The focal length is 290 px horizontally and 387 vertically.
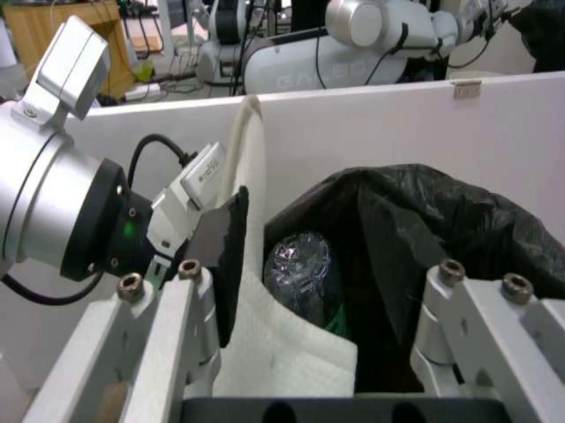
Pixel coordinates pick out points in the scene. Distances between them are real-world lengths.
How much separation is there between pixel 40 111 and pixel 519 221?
27.1cm

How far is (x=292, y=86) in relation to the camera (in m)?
0.842

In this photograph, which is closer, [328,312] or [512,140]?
[328,312]

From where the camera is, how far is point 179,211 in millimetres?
213

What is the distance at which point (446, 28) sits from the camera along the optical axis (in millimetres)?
822

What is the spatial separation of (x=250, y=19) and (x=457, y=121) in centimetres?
179.4

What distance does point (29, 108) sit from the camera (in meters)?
0.169

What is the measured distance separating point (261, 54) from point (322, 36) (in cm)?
18.0

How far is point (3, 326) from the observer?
18.95 inches

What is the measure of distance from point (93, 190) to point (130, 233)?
0.030m

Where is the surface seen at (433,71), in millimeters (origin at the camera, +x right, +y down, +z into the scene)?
(496, -344, 940)

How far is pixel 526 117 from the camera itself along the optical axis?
0.484 m

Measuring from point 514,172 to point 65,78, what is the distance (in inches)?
25.93

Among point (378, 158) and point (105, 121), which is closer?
point (105, 121)

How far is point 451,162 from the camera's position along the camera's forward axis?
49.5 cm

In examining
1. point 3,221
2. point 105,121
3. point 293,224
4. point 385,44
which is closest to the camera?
point 3,221

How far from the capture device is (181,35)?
10.048 feet

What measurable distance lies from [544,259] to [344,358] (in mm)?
102

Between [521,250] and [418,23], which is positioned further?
[418,23]

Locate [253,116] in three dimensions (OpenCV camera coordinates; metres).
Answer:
(-0.022, -0.054, 0.217)

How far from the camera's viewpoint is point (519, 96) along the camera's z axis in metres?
0.467

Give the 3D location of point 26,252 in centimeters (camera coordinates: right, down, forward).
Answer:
(-15.6, 1.9, 17.3)

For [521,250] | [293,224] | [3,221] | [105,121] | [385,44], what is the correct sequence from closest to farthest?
1. [521,250]
2. [3,221]
3. [293,224]
4. [105,121]
5. [385,44]
